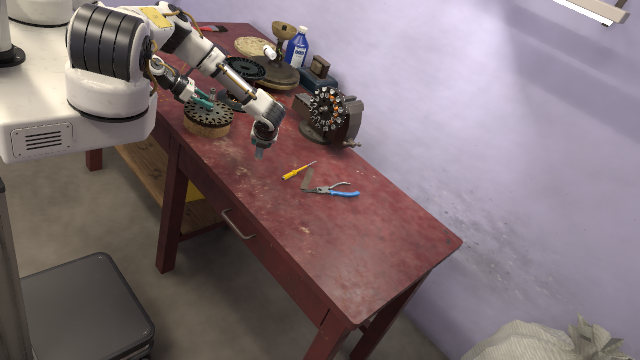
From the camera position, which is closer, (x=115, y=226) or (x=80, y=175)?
(x=115, y=226)

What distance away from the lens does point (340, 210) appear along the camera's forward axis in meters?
1.262

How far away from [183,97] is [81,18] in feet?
2.161

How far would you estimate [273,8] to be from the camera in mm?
2137

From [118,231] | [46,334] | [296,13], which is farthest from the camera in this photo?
[296,13]

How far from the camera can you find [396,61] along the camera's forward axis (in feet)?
5.638

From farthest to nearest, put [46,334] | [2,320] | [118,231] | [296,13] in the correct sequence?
[296,13]
[118,231]
[46,334]
[2,320]

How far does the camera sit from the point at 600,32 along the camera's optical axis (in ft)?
4.022

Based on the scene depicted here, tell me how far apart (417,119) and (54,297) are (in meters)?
1.451

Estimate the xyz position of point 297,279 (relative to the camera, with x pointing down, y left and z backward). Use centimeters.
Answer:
(26.7, 6.0, -110.6)

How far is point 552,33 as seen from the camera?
4.300ft

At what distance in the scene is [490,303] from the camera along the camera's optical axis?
5.549 ft

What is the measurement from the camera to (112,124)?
0.727 meters

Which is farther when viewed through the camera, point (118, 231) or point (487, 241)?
point (118, 231)

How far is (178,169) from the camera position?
1444mm

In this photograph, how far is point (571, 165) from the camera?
1.365 metres

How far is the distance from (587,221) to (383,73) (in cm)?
94.7

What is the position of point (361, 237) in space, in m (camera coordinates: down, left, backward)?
(0.167, -0.120, -1.196)

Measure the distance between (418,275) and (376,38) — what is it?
1061mm

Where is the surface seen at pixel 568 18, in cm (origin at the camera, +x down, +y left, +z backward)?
(-49.7, -76.5, -127.2)

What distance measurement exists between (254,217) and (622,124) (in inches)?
44.43

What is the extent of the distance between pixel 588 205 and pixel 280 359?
1.251 m

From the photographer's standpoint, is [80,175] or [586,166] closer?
[586,166]
